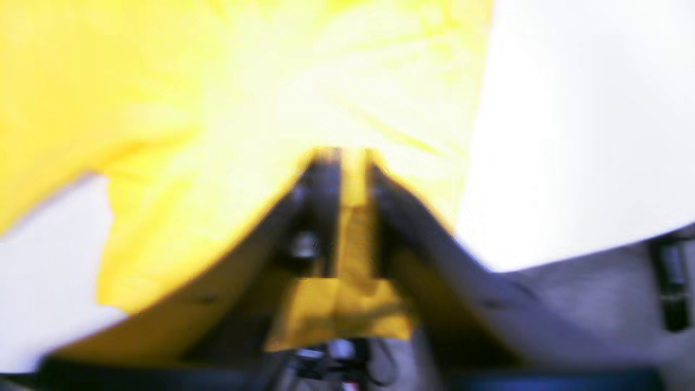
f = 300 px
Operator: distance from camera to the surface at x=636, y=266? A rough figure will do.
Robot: The camera is 81 centimeters from the surface at x=636, y=266.
